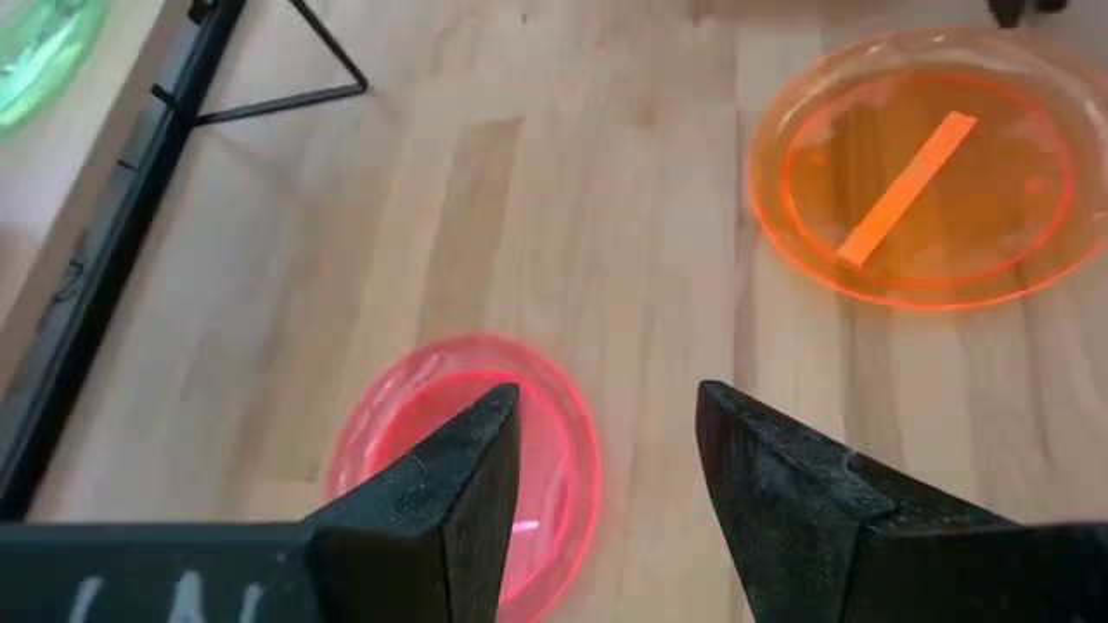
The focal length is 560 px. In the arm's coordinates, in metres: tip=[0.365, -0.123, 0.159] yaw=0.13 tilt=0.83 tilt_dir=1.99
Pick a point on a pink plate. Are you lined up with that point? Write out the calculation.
Pink plate: pixel (544, 454)
Where the gripper would land, going straight down: (689, 509)
Error right in the image ≈ -0.069 m
Error up in the image ≈ 0.029 m
Image right, in the arm's axes = (cos(yaw), sin(yaw)) = (cos(0.13), sin(0.13)) = (0.992, 0.130)
Image up, in the arm's axes = (-sin(yaw), cos(yaw)) = (-0.130, 0.992)
Move = error right × image right + error up × image up = -0.069 × (0.992, 0.130) + 0.029 × (-0.130, 0.992) = (-0.072, 0.020) m
Goal = tip + move = (0.365, -0.123) + (-0.072, 0.020) = (0.293, -0.103) m
Distance to move = √((-0.072)² + 0.020²) = 0.075 m
Lined up (within 0.02 m)? 0.075 ≥ 0.02, so no
